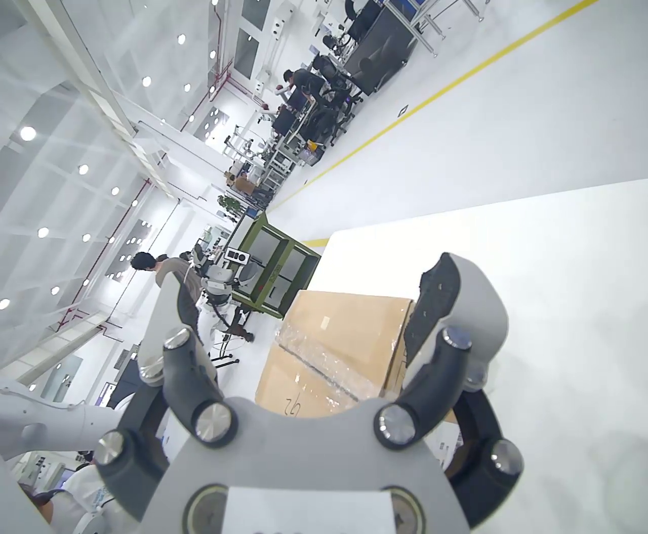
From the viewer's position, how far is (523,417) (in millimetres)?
246

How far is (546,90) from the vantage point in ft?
3.61

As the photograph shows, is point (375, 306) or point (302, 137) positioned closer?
point (375, 306)

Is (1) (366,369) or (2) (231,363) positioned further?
(2) (231,363)

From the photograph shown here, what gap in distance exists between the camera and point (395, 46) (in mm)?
3196

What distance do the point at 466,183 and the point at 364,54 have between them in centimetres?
336.5

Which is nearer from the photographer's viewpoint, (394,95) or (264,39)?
(394,95)

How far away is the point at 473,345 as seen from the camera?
0.242 feet

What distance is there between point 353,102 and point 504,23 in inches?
118.07

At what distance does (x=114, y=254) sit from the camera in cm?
547.0

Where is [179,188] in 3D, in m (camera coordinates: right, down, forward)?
(-3.061, -1.646, 5.670)

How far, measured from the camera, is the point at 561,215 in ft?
0.97

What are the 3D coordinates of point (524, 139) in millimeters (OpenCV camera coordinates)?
(1077, -598, 1108)

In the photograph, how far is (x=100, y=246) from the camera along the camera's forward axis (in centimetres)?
537.7

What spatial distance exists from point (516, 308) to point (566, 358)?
79 mm

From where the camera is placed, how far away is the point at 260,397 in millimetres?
454

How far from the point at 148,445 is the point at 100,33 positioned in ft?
16.25
